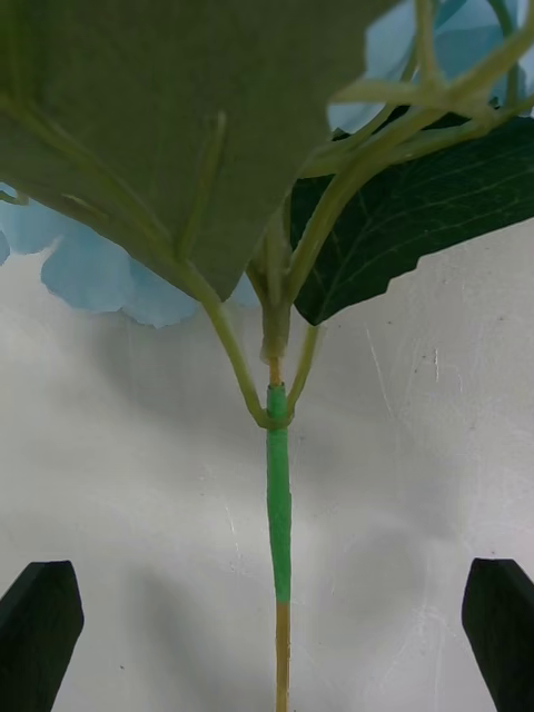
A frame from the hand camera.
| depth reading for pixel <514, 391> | 113 millimeters |
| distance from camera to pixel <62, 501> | 137 millimeters |
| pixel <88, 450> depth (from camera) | 134 millimeters |
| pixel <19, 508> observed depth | 140 millimeters |
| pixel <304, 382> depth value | 122 millimeters |
